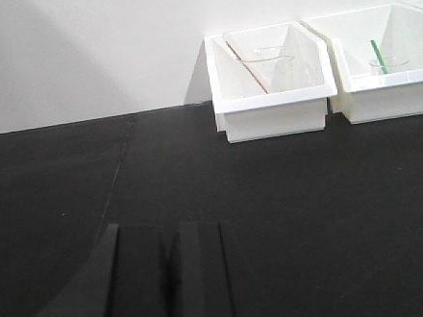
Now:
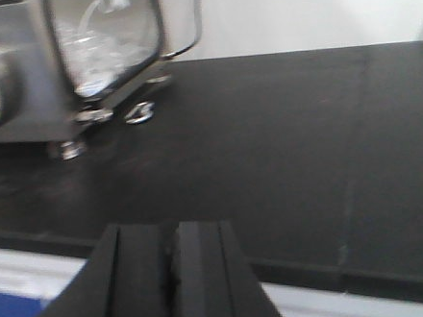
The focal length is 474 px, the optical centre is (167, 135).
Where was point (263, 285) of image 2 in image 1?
out of view
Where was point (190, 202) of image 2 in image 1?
out of view
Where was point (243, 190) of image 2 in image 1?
out of view
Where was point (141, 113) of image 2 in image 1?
out of view
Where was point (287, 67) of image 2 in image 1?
[40, 153]
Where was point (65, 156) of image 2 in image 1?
out of view
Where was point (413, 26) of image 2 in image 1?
[181, 88]
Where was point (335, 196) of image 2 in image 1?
out of view
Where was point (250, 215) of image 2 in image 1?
out of view
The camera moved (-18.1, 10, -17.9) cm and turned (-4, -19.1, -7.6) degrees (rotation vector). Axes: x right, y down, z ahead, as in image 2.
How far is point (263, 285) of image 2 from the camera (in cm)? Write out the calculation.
Match in image 1: out of view, so can't triangulate
Depth ~ 41.2 cm
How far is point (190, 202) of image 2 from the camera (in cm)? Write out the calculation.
Match in image 1: out of view, so can't triangulate
Depth ~ 52.1 cm
